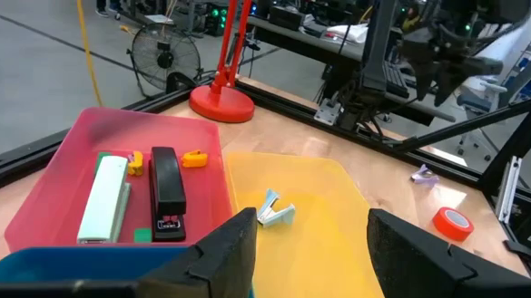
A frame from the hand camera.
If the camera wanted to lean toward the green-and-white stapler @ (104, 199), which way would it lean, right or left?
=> left
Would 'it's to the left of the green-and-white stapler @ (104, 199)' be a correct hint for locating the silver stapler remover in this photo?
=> no
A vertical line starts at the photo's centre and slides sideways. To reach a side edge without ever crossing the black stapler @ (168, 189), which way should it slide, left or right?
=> right
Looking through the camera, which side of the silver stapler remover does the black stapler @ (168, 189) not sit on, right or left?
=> right
